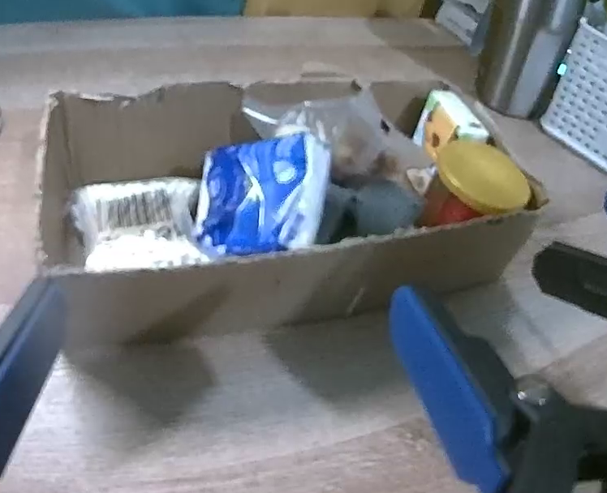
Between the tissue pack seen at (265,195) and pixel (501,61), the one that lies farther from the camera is pixel (501,61).
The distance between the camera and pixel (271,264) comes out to 195 millimeters.
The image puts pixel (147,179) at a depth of 289 millimeters.
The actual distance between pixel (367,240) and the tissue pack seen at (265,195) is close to 47 millimeters.
